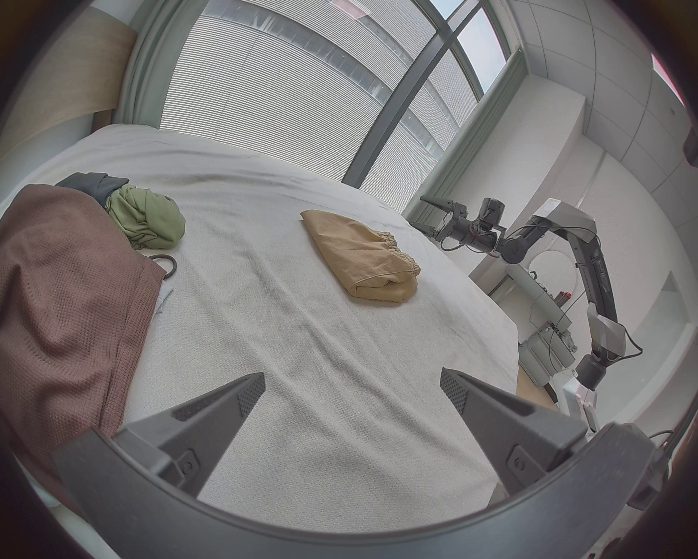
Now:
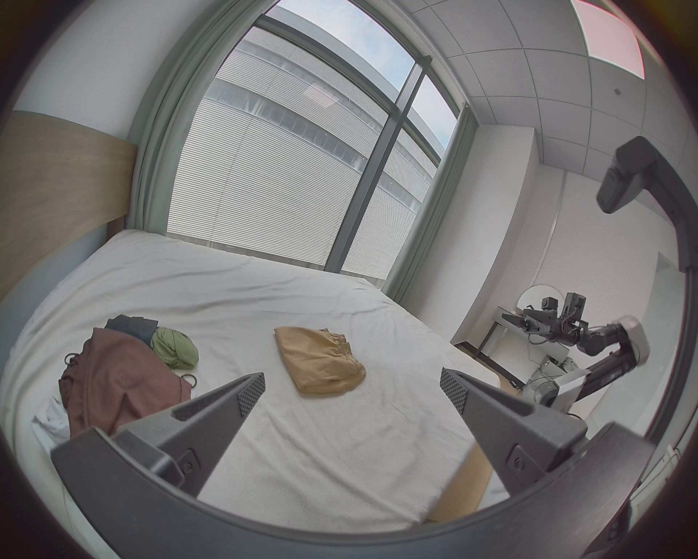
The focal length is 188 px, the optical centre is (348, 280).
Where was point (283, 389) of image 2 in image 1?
[323, 288]
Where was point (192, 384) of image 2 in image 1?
[167, 272]
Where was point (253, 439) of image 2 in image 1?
[285, 377]
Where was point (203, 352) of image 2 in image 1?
[194, 227]
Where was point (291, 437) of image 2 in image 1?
[349, 366]
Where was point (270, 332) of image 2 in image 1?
[295, 217]
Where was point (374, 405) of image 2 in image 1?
[434, 325]
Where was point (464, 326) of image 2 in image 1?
[477, 271]
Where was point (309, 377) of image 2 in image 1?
[363, 273]
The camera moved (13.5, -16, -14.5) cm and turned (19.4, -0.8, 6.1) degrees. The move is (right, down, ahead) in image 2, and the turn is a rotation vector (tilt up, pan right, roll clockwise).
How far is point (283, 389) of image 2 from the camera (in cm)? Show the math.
Match in image 1: (323, 288)
Lens distortion: too large to triangulate
Depth by eye ~ 41.6 cm
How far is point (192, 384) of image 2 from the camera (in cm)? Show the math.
Match in image 1: (167, 272)
Lens distortion: too large to triangulate
Depth by eye ~ 30.3 cm
